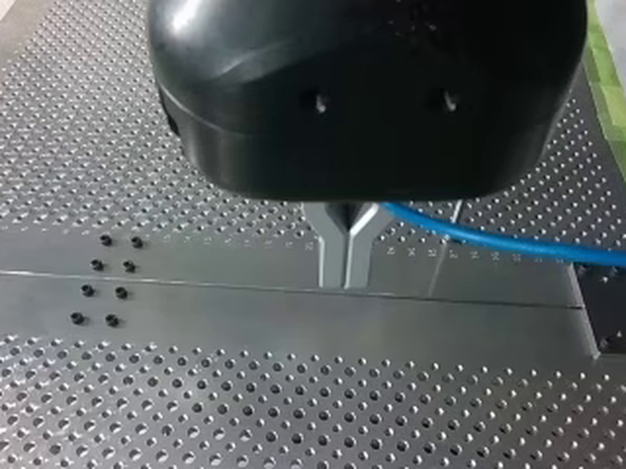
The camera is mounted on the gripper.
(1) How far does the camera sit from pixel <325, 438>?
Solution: 0.451 m
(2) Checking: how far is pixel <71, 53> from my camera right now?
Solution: 0.783 m
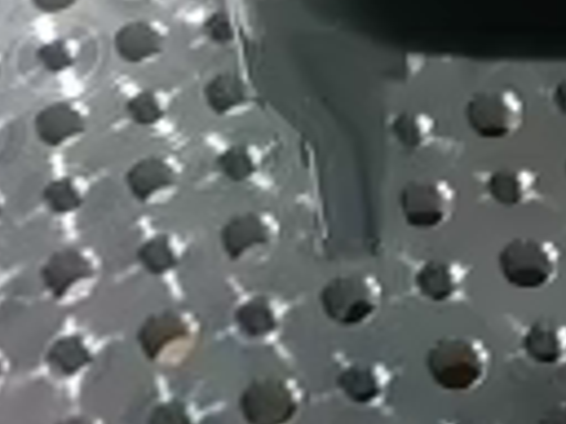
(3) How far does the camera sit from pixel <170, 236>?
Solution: 0.221 m
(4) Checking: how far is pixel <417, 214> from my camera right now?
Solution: 0.222 m
